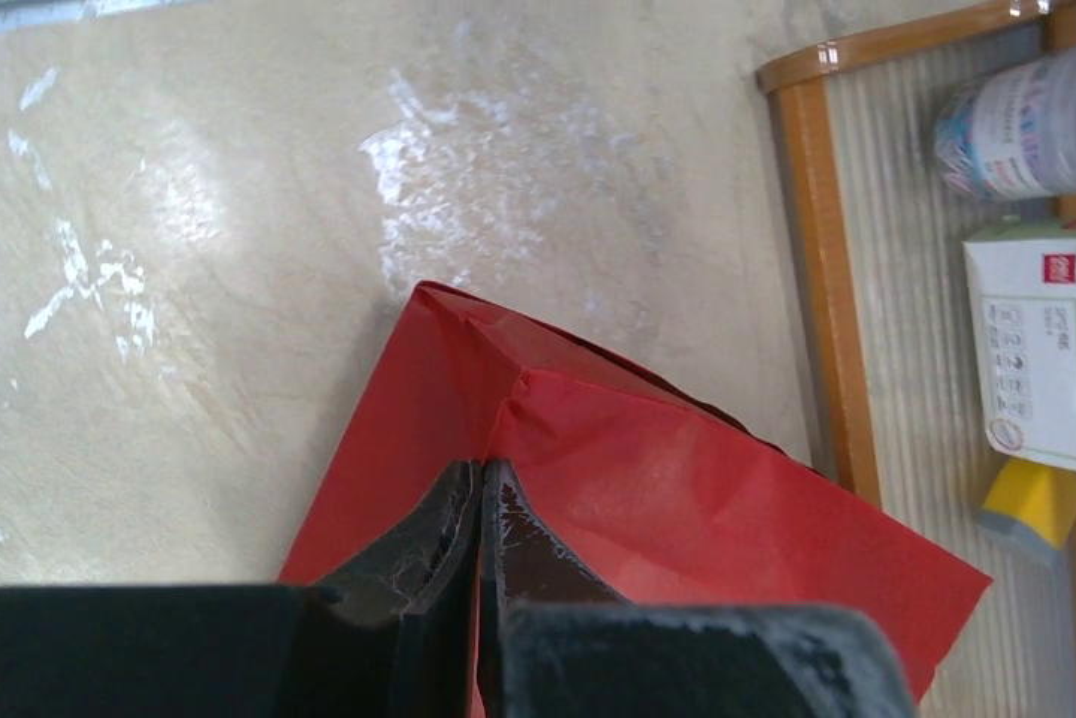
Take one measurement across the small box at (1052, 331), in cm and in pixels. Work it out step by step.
Real size ≈ 11.5 cm
Edge pixels: (1052, 222), (1052, 465)
Apparent size = 465 - 222 = 243 px
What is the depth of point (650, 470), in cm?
18.0
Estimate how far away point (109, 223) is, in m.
0.192
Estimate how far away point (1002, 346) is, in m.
0.303
